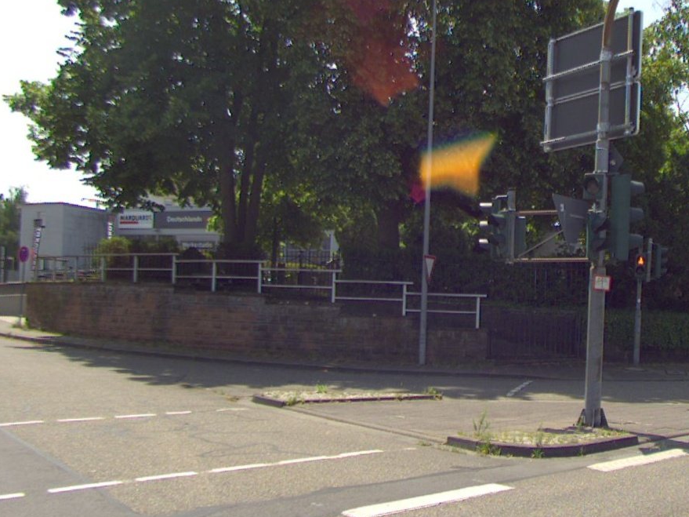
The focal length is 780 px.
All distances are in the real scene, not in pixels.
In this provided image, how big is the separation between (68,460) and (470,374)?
1216 centimetres

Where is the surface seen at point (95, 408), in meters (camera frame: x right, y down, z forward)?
(-3.61, 2.14, 11.93)

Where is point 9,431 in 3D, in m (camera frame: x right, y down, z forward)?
(-3.91, 1.99, 9.70)

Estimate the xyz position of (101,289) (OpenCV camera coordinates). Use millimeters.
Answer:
(-7548, 990, 25850)

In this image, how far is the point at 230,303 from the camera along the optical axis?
2255cm

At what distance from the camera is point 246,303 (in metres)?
22.3

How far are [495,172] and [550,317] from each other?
436cm

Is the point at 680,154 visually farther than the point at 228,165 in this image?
No

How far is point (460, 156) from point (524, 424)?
1200 centimetres

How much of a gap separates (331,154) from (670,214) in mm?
10123

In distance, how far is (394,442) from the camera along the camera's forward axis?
9.03m

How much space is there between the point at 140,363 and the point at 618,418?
12369mm

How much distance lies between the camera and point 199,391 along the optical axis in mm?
14325

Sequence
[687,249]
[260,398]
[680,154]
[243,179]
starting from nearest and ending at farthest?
[260,398] < [687,249] < [680,154] < [243,179]

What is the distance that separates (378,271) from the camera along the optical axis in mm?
25146

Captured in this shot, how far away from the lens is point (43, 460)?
803cm

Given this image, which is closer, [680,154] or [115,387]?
[115,387]

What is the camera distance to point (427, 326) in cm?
2039

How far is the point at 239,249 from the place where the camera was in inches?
1102

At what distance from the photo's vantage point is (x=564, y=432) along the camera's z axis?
351 inches

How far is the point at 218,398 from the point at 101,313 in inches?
525

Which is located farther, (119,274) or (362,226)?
(362,226)

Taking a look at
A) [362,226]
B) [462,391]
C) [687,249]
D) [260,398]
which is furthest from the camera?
[362,226]
